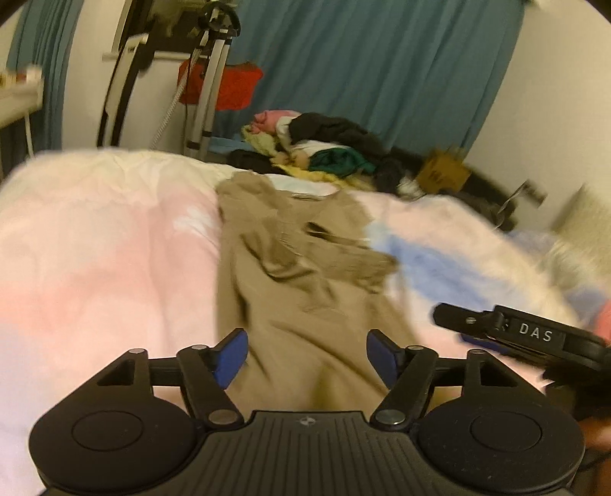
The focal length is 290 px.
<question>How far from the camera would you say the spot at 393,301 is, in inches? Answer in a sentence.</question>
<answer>In this image, the depth of the spot at 393,301 is roughly 15.3in.</answer>
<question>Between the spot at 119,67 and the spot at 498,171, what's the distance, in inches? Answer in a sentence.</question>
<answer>The real-world distance between the spot at 119,67 and the spot at 498,171 is approximately 89.1in.</answer>
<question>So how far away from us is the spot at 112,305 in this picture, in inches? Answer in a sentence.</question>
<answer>From where the picture was taken, the spot at 112,305 is about 9.1in away.</answer>
